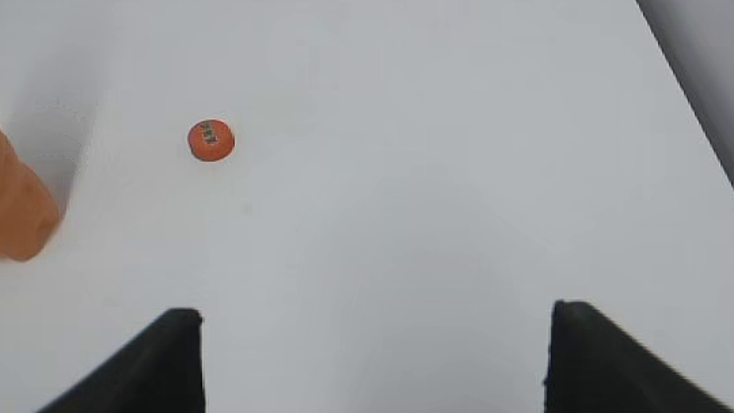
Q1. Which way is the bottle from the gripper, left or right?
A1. Left.

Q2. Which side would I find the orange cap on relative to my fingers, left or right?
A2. Left.

